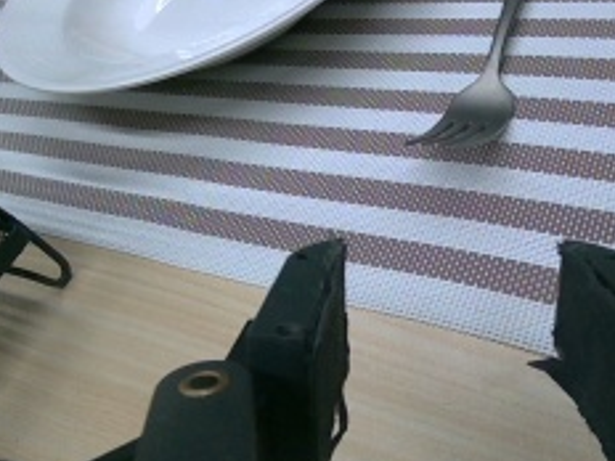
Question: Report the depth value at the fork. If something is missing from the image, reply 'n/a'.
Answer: About 19.9 centimetres.

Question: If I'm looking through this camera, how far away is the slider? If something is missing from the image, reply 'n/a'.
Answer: n/a

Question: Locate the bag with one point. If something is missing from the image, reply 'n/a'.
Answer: n/a

